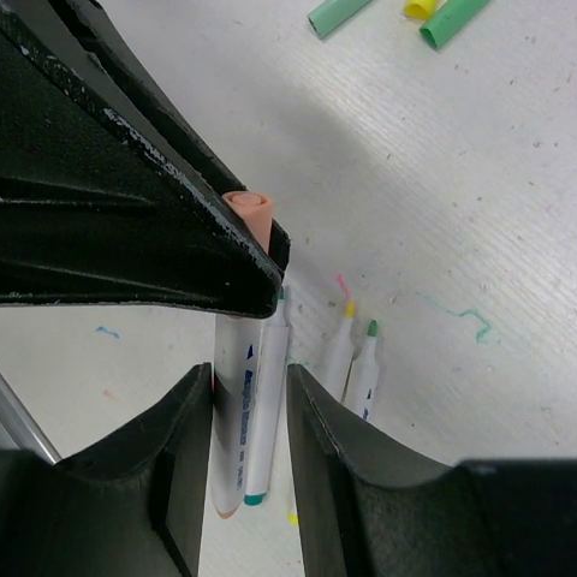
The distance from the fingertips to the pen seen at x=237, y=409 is 18 mm.
